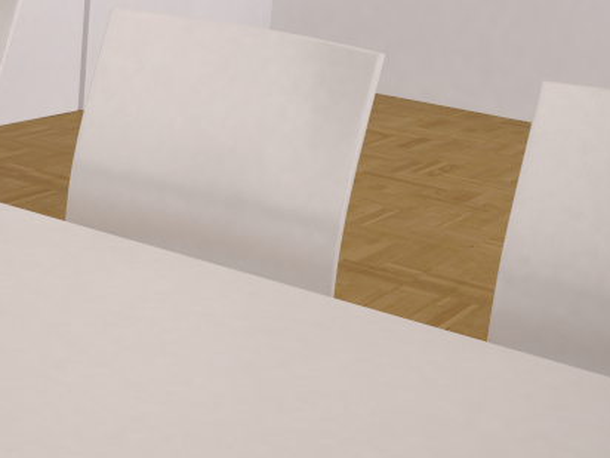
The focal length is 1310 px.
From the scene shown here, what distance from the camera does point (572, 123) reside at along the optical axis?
5.56 feet

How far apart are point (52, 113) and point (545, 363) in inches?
174

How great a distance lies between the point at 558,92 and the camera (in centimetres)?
170

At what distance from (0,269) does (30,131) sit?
3.87m

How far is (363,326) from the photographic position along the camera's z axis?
137 centimetres

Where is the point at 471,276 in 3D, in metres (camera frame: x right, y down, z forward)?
(0.49, 0.14, 3.95)

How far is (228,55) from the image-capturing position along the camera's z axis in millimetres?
1958

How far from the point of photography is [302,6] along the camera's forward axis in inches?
269

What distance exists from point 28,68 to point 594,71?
103 inches

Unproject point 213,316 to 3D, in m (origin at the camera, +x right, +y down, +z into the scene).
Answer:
(-0.09, 0.09, 1.35)

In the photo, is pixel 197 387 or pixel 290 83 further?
pixel 290 83

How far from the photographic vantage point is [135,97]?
2.00 metres

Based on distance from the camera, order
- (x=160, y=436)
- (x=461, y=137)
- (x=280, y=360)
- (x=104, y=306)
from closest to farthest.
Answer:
(x=160, y=436)
(x=280, y=360)
(x=104, y=306)
(x=461, y=137)

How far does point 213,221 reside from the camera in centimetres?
194

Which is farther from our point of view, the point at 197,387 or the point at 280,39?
the point at 280,39

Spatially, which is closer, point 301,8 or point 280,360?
point 280,360

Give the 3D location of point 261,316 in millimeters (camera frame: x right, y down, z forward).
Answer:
(-45, 89, 1362)

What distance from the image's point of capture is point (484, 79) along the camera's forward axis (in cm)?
643

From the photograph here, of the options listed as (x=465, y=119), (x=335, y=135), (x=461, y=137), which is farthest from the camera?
(x=465, y=119)

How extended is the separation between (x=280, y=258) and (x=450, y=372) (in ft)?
2.10

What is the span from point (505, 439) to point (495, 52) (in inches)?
212

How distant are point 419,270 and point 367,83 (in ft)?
7.15

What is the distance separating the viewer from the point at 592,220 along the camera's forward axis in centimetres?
168
